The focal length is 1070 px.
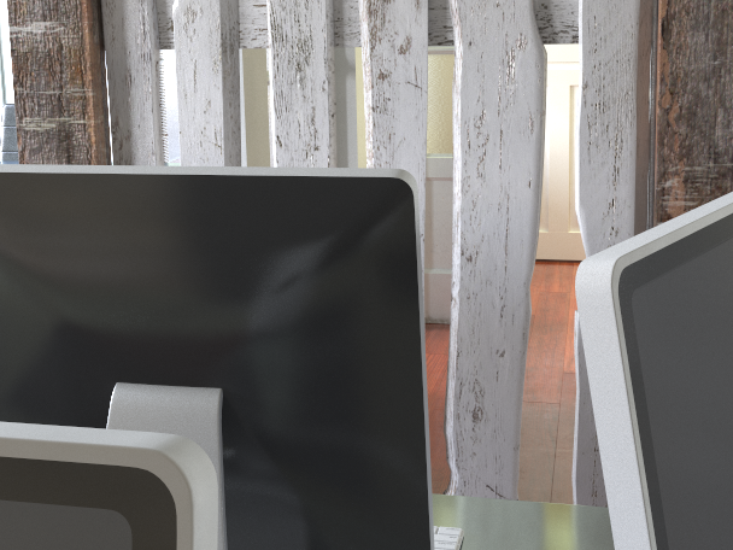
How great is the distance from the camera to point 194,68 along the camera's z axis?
6.96 ft

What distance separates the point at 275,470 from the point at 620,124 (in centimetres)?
119

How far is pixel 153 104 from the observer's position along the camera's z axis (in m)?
2.16

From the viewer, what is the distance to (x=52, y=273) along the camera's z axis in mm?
996

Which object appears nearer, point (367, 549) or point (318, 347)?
point (318, 347)

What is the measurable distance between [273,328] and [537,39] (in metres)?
1.18

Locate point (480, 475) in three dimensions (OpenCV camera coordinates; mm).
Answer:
(230, 404, 2210)

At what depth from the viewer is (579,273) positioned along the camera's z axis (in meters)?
0.60

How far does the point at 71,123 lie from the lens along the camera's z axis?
216 cm

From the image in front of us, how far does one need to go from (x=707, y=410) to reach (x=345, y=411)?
1.30 feet

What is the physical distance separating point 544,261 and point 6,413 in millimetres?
4731

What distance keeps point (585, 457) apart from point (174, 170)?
1.41 metres

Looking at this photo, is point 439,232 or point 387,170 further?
point 439,232

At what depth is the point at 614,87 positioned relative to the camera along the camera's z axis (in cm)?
196

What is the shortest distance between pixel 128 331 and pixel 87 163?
126 centimetres

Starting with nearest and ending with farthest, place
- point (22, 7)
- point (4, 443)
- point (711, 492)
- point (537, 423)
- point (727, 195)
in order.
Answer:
point (4, 443), point (711, 492), point (727, 195), point (22, 7), point (537, 423)

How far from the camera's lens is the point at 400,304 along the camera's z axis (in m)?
0.95

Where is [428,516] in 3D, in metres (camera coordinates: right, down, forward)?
(0.06, 0.23, 1.05)

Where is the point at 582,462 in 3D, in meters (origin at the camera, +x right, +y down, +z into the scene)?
(0.43, 0.37, 2.16)

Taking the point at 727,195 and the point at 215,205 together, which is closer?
the point at 727,195

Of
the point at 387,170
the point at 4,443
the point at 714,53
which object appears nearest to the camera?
the point at 4,443

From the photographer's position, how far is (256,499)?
41.6 inches

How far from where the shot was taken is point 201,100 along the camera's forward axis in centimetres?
213
